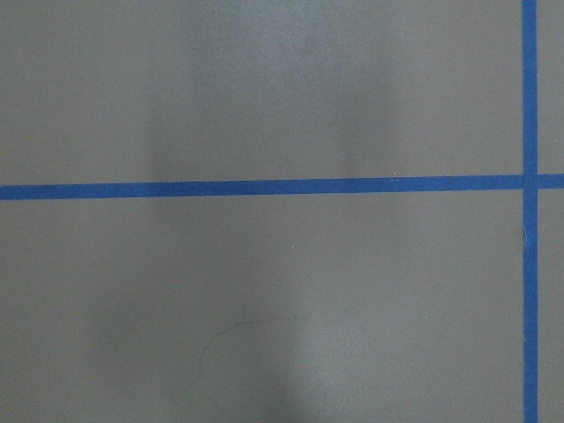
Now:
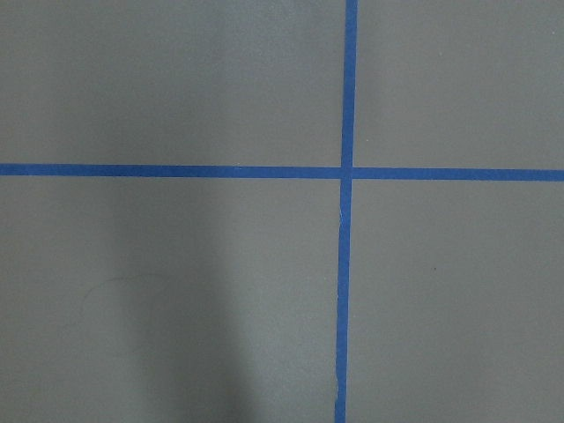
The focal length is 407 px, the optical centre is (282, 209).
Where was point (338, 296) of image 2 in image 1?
[525, 339]
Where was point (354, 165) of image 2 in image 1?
[540, 171]
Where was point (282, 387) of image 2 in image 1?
out of view
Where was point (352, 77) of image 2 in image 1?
[534, 63]
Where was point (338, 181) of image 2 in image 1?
[521, 191]
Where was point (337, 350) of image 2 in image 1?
[525, 408]
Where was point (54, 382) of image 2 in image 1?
out of view
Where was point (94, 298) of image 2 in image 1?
[217, 348]
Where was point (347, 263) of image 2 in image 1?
[535, 296]
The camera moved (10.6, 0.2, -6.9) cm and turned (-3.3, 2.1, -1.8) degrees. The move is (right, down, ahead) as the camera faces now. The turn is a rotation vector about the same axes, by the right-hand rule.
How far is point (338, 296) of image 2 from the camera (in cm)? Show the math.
In image 1: (525, 339)
Lens distortion: small
With the camera's turn undone = (525, 339) rotated by (3.3, -2.1, 1.8) degrees = (498, 318)
Disparity in x = 498 - 338 = 160 px
Pixels from centre = 498 - 282 = 216 px
Depth = (focal length * move right - pixels from centre * move ahead) / disparity = (407 * 10.6 - 216 * (-6.9)) / 160 = (4314.2 - (-1490.4)) / 160 = 5804.6 / 160 = 36.3 cm
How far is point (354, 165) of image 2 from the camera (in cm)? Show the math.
In image 1: (540, 171)
Lens distortion: small
With the camera's turn undone = (540, 171) rotated by (3.3, -2.1, 1.8) degrees = (523, 156)
Disparity in x = 523 - 354 = 169 px
Pixels from centre = 523 - 282 = 241 px
Depth = (focal length * move right - pixels from centre * move ahead) / disparity = (407 * 10.6 - 241 * (-6.9)) / 169 = (4314.2 - (-1662.9)) / 169 = 5977.1 / 169 = 35.4 cm
